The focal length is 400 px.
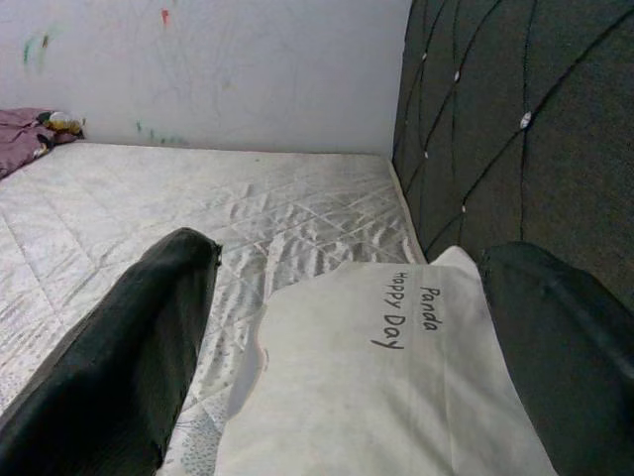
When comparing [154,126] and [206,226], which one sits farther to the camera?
[154,126]

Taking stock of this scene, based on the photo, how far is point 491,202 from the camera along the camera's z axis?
51.8cm

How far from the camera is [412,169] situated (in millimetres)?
964

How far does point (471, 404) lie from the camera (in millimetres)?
341

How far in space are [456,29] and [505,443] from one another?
0.64 meters

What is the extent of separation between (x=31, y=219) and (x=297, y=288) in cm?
71.5

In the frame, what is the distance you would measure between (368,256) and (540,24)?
0.50 metres

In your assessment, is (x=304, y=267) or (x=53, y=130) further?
(x=53, y=130)

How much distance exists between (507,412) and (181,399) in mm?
332

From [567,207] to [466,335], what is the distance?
166 millimetres

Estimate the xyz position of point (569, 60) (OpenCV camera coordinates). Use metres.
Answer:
(0.233, -0.160, 0.373)

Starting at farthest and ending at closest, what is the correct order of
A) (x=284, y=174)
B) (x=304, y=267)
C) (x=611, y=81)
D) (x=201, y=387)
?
1. (x=284, y=174)
2. (x=304, y=267)
3. (x=201, y=387)
4. (x=611, y=81)

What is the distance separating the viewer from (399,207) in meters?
0.99

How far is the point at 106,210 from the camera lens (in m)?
0.96

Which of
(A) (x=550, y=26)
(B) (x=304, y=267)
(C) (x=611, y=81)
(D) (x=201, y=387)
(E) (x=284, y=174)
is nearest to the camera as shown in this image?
(C) (x=611, y=81)

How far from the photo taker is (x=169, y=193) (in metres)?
1.04

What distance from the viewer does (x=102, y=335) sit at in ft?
0.20

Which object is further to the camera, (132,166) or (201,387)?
(132,166)

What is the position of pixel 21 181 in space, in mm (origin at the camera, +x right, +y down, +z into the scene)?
(-783, -139, 1076)

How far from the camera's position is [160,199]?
39.83 inches

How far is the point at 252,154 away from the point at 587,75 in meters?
1.03

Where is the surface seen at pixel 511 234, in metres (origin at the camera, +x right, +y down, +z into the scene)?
(0.223, 0.000, 0.462)

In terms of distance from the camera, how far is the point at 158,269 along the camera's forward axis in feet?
0.25
